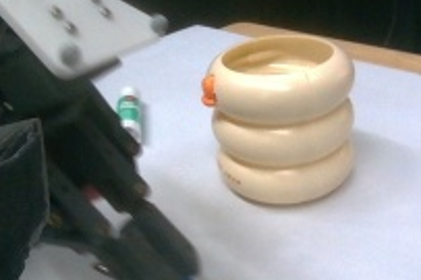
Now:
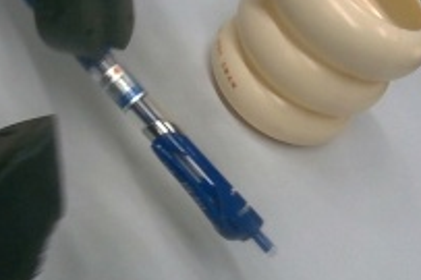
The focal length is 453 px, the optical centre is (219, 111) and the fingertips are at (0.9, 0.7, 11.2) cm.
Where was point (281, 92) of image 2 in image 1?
[280, 165]
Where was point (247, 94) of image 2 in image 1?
[254, 182]
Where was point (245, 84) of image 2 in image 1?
[247, 176]
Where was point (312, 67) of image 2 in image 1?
[284, 133]
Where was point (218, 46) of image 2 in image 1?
[219, 164]
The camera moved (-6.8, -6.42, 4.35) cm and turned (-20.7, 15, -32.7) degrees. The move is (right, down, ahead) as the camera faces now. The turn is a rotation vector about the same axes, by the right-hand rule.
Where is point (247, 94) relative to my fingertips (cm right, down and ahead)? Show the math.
Same point in image 1: (254, 182)
Lens distortion: small
Corrected for the turn = (254, 182) rotated by (20.7, -15, 32.7) degrees = (141, -2)
Shift in x = 141 - 247 = -106 px
Pixels from centre = 141 - 219 = -78 px
Depth = (focal length · move right - pixels from centre · move ahead) / shift = (453 · (-6.8) - (-78) · 4.35) / (-106) = (-3080.4 - (-339.3)) / (-106) = -2741.1 / (-106) = 25.9 cm
Right of the camera = (x - centre x) · depth / focal length = (247 - 219) · 25.9 / 453 = 1.6 cm
Down from the camera = (y - centre y) · depth / focal length = (94 - 111) · 25.9 / 453 = -1.0 cm
From the fingertips = (right, down, depth) - fingertips = (1.6, -1.0, 25.9) - (0.9, 0.7, 11.2) = (0.7, -1.7, 14.7) cm
Would the fingertips close on that exact spot? no
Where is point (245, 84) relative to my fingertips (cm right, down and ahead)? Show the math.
Same point in image 1: (247, 176)
Lens distortion: small
Corrected for the turn = (247, 176) rotated by (20.7, -15, 32.7) degrees = (138, -12)
Shift in x = 138 - 245 = -107 px
Pixels from centre = 138 - 219 = -81 px
Depth = (focal length · move right - pixels from centre · move ahead) / shift = (453 · (-6.8) - (-81) · 4.35) / (-107) = (-3080.4 - (-352.35)) / (-107) = -2728.05 / (-107) = 25.5 cm
Right of the camera = (x - centre x) · depth / focal length = (245 - 219) · 25.5 / 453 = 1.5 cm
Down from the camera = (y - centre y) · depth / focal length = (84 - 111) · 25.5 / 453 = -1.5 cm
From the fingertips = (right, down, depth) - fingertips = (1.5, -1.5, 25.5) - (0.9, 0.7, 11.2) = (0.6, -2.2, 14.3) cm
Would the fingertips close on that exact spot? no
